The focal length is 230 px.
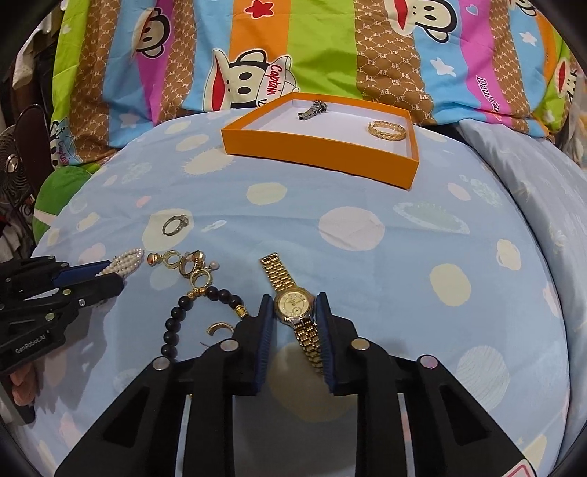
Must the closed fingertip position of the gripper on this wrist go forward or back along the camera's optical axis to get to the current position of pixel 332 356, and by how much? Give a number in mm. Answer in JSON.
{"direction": "back", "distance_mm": 55}

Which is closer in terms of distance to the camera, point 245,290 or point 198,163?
point 245,290

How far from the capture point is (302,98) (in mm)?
339

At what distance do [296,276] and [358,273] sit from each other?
1.53 inches

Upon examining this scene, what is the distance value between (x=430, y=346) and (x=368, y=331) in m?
0.040

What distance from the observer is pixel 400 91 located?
0.315 m

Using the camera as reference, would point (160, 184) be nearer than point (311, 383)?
No

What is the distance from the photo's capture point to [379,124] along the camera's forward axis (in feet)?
0.945

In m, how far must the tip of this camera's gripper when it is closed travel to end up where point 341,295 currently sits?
0.027

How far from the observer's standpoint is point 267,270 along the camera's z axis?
0.458ft

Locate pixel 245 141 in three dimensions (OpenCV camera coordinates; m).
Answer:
(-0.053, -0.112, 0.222)

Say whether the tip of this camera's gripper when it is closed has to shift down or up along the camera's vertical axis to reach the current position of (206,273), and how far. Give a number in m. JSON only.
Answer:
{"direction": "up", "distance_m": 0.019}

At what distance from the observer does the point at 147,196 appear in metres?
0.207

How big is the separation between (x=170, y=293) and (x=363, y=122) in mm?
338

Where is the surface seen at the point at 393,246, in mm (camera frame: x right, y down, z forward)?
(69, -1, 151)

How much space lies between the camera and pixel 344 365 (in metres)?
0.070

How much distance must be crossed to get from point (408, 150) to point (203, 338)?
0.908 feet

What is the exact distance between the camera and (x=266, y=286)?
0.135 metres

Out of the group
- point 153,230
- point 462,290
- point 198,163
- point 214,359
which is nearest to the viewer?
point 214,359

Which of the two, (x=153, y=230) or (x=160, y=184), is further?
(x=160, y=184)

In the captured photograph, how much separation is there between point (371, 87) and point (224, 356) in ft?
1.541

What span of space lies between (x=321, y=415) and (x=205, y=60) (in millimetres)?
630

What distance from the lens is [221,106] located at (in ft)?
1.356

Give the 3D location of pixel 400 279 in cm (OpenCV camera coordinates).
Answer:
(6.7, 2.1, 13.4)

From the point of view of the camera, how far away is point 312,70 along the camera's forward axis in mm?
368

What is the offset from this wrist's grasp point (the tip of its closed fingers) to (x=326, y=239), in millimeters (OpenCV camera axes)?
(21, -42, 27)

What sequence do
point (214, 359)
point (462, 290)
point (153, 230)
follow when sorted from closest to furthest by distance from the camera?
point (214, 359), point (462, 290), point (153, 230)
